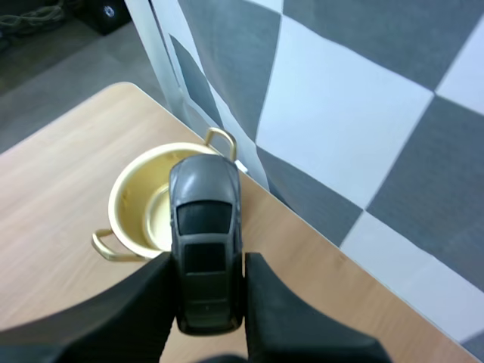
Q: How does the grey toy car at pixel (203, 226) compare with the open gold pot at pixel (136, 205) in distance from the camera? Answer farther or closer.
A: closer
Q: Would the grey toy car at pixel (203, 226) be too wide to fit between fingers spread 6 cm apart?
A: No.
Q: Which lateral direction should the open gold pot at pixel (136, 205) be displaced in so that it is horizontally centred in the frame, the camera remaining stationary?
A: right
